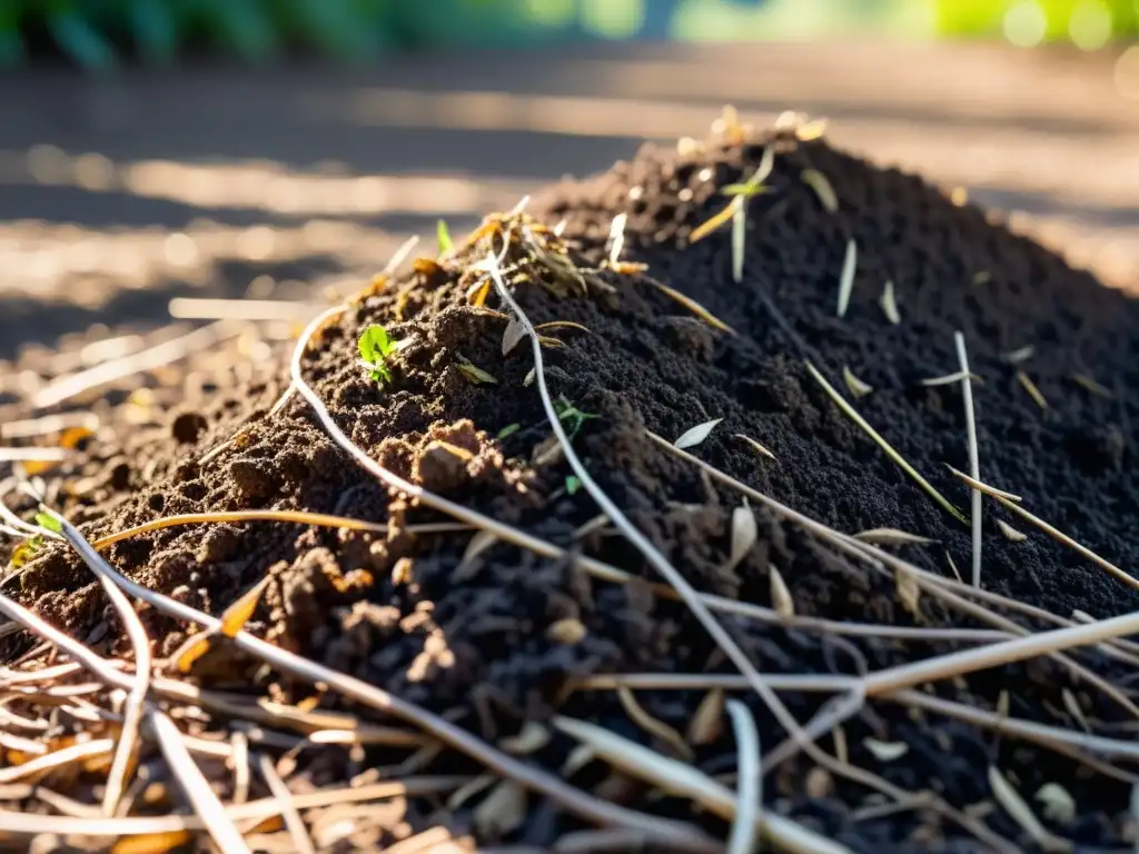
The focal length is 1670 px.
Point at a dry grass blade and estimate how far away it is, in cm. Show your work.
Position in the image: (646, 542)
Opposite edges: (488, 258), (796, 741)
Size in pixels = √((796 - 488)² + (741 - 258)²) = 573 px
True size ≈ 12.0 cm
Distance = focal length × true size / size in pixels = 1670 × 12.0 / 573 = 35.0 cm
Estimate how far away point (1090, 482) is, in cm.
47.3
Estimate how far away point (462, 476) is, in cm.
36.9
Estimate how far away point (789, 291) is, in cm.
50.2
